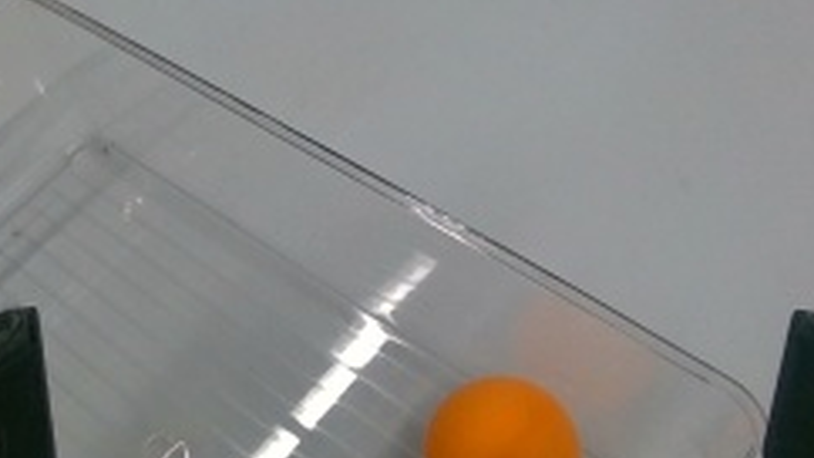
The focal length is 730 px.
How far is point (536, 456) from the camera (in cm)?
17.8
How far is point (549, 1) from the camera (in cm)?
31.0
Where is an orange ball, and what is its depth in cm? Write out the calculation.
Pixel: (502, 442)
Edges: (425, 454), (580, 454)
Apparent size = 580 - 425 = 155 px
True size ~ 3.9 cm
Distance = focal length * true size / apparent size = 730 * 3.9 / 155 = 18.4 cm
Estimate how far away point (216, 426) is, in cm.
23.5
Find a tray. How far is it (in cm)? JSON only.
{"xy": [277, 304], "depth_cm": 25.4}
